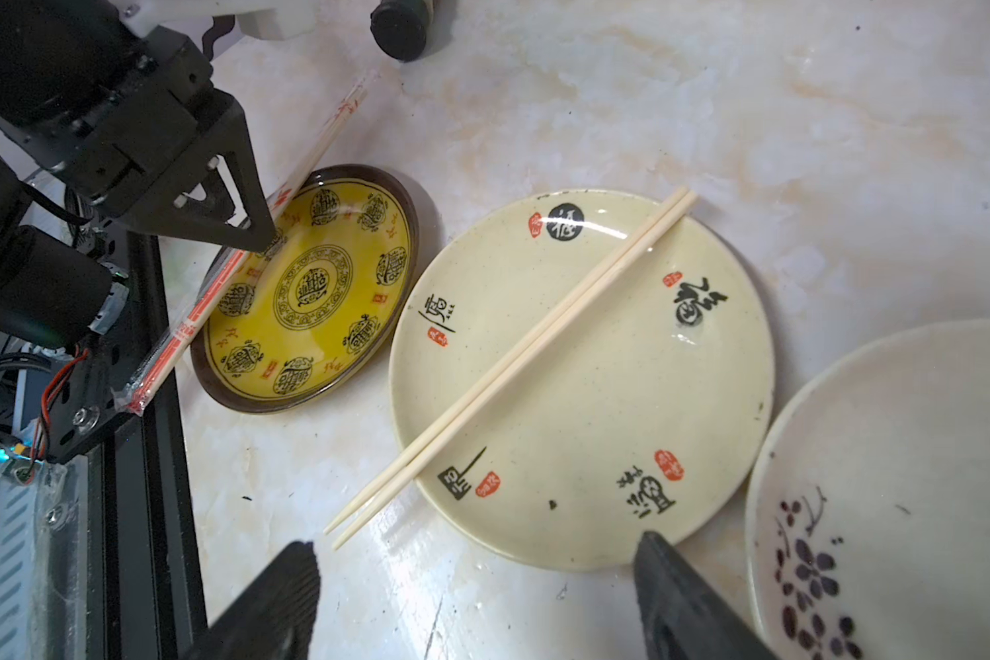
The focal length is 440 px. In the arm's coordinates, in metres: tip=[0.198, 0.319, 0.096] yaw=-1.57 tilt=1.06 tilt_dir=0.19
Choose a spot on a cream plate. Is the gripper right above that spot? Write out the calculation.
Cream plate: pixel (615, 445)
Going straight down, the gripper lands at: (550, 586)
Gap right in the picture: about 0.030 m
Gap up in the picture: about 0.043 m
Picture right, in the arm's axes = (cos(yaw), sin(yaw)) = (cos(-1.57), sin(-1.57)) = (0.001, -1.000)
Picture up, in the arm's axes = (-sin(yaw), cos(yaw)) = (1.000, 0.001)
Move = gap right * picture right + gap up * picture up = 0.030 * (0.001, -1.000) + 0.043 * (1.000, 0.001) = (0.043, -0.030) m
New position = tip + move = (0.198, 0.319) + (0.043, -0.030) = (0.241, 0.289) m
Length of the move = sqrt(0.043^2 + (-0.030)^2) = 0.052 m
Lined up (within 0.02 m)? 0.052 >= 0.02, so no
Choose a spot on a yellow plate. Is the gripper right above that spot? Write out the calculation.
Yellow plate: pixel (301, 318)
Going straight down, the gripper lands at: (550, 586)
Gap right in the picture: about -0.134 m
Gap up in the picture: about 0.126 m
Picture right, in the arm's axes = (cos(yaw), sin(yaw)) = (cos(-1.57), sin(-1.57)) = (0.001, -1.000)
Picture up, in the arm's axes = (-sin(yaw), cos(yaw)) = (1.000, 0.001)
Move = gap right * picture right + gap up * picture up = -0.134 * (0.001, -1.000) + 0.126 * (1.000, 0.001) = (0.126, 0.134) m
New position = tip + move = (0.198, 0.319) + (0.126, 0.134) = (0.324, 0.453) m
Length of the move = sqrt(0.126^2 + 0.134^2) = 0.184 m
Lined up (within 0.02 m)? 0.184 >= 0.02, so no
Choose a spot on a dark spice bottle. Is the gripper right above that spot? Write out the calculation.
Dark spice bottle: pixel (403, 12)
Going straight down, the gripper lands at: (550, 586)
Gap right in the picture: about -0.070 m
Gap up in the picture: about 0.332 m
Picture right, in the arm's axes = (cos(yaw), sin(yaw)) = (cos(-1.57), sin(-1.57)) = (0.001, -1.000)
Picture up, in the arm's axes = (-sin(yaw), cos(yaw)) = (1.000, 0.001)
Move = gap right * picture right + gap up * picture up = -0.070 * (0.001, -1.000) + 0.332 * (1.000, 0.001) = (0.332, 0.070) m
New position = tip + move = (0.198, 0.319) + (0.332, 0.070) = (0.530, 0.389) m
Length of the move = sqrt(0.332^2 + 0.070^2) = 0.339 m
Lined up (within 0.02 m)? 0.339 >= 0.02, so no
